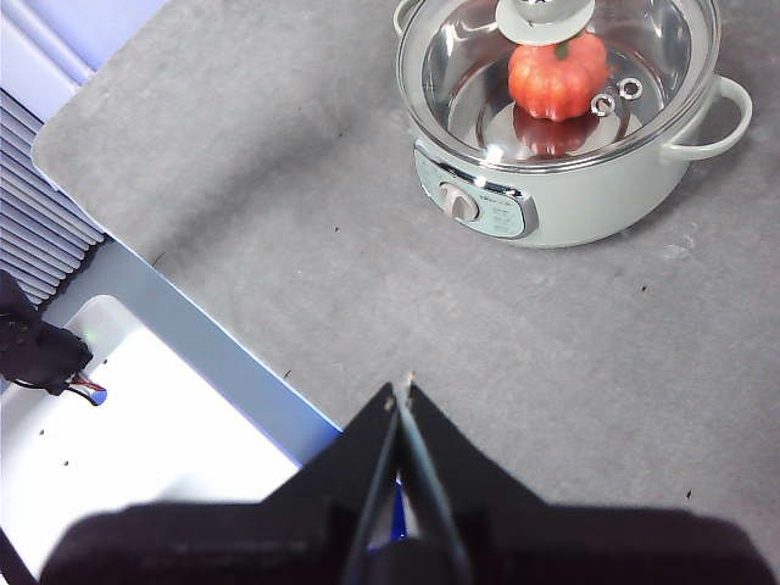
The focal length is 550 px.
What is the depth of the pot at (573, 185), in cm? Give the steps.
Physical size ≈ 23.9 cm
Edge pixels: (412, 123), (748, 123)
Size in the image = 748 − 412 = 336 px
Distance from the camera = focal length × physical size / size in the image = 550 × 23.9 / 336 = 39.1 cm
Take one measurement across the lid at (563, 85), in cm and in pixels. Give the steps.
Physical size ≈ 23.0 cm
Edge pixels: (400, 85), (707, 85)
Size in the image = 707 − 400 = 307 px
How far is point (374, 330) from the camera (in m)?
0.522
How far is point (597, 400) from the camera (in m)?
0.447
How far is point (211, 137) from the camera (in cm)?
67.7
